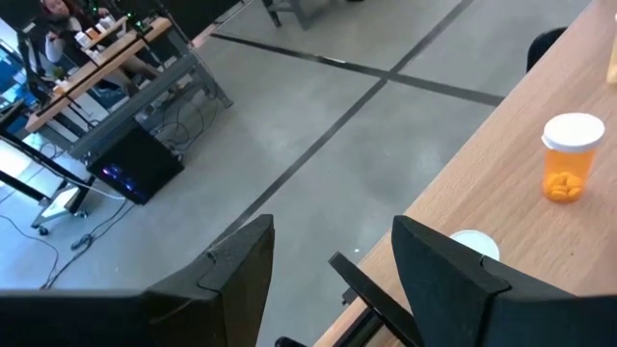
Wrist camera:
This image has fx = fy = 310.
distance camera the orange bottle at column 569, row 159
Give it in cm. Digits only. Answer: 18.2
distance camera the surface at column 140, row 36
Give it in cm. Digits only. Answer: 235.3
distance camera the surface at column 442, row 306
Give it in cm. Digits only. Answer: 7.5
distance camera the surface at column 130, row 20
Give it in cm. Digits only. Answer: 248.8
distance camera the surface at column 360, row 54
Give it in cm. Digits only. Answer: 233.0
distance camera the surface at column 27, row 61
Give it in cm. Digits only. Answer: 233.7
